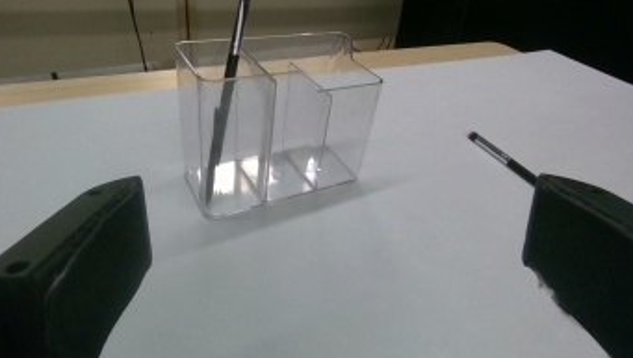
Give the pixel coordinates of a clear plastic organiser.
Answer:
(277, 128)

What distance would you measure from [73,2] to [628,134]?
140.2 cm

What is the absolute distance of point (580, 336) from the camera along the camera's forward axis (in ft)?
0.781

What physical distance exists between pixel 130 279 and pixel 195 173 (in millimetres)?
186

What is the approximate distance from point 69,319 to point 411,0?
1558 mm

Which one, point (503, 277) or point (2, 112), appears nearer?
point (503, 277)

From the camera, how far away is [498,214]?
0.316 metres

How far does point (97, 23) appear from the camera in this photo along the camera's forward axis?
4.094ft

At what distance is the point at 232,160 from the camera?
0.806 ft

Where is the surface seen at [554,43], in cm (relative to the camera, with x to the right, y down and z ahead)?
(72.5, -41.6, 124.9)

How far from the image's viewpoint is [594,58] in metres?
1.154

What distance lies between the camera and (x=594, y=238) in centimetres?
7.0

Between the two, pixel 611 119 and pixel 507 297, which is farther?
pixel 611 119

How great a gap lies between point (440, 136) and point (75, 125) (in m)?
0.335

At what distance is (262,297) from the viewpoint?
0.745 ft

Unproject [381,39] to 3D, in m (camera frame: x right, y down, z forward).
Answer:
(0.322, -0.698, 2.009)

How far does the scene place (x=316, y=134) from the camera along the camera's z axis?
10.57 inches

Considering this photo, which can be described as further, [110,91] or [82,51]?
[82,51]
